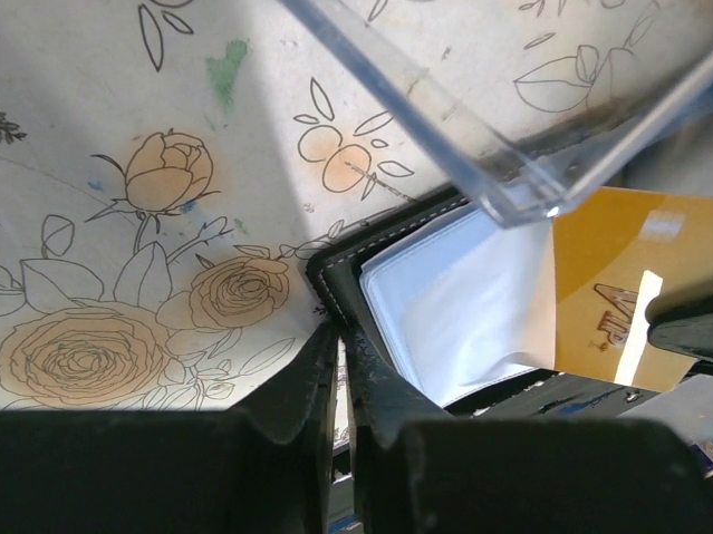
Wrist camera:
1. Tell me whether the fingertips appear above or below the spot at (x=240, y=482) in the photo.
The fingertips appear above the spot at (x=240, y=482) in the photo.
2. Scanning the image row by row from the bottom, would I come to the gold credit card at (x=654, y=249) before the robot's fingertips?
No.
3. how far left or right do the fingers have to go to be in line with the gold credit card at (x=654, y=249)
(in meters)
My estimate is 0.088 meters to the right.
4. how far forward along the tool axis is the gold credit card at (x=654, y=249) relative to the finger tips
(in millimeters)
About 9 millimeters.
